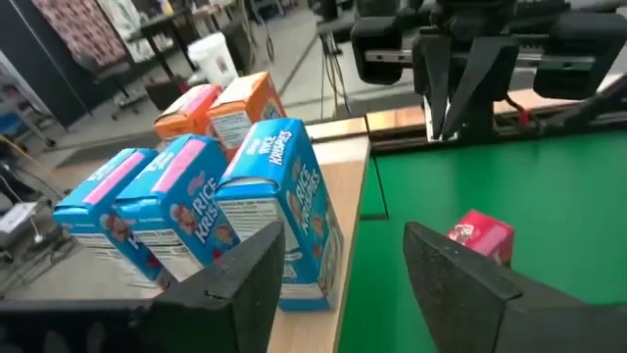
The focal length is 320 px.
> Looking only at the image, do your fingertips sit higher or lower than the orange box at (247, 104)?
lower
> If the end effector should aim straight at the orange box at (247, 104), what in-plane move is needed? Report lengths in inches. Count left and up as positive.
[3, 1]
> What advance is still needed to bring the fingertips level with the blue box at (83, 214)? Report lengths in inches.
3
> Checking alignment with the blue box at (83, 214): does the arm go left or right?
left
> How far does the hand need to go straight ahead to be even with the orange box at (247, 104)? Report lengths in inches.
7
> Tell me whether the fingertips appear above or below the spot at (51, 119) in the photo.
below
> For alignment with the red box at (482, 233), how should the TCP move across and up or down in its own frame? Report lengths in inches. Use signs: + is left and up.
[-5, -3]
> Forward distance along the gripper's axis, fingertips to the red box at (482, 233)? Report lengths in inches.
6
